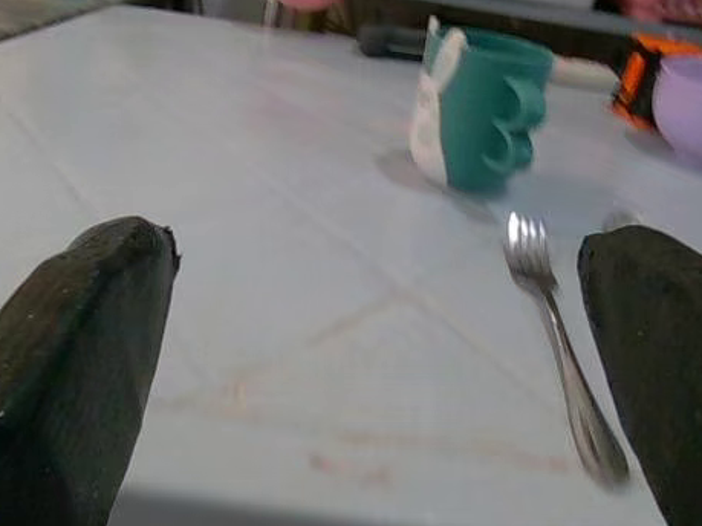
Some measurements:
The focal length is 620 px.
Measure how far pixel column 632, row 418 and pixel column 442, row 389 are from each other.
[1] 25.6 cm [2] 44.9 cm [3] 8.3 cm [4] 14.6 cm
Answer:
4
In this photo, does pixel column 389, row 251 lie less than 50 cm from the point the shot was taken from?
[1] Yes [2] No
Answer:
1
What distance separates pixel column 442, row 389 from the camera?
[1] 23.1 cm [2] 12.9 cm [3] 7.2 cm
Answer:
1
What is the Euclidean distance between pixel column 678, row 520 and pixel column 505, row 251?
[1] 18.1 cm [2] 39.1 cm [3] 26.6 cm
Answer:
3
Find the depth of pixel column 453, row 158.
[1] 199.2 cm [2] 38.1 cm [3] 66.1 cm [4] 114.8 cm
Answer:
2
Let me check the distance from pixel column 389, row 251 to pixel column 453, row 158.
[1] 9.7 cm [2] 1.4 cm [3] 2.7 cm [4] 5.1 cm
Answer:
1
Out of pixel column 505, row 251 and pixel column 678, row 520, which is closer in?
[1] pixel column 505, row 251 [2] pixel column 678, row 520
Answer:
2
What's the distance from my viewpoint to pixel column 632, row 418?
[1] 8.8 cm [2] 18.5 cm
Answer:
1
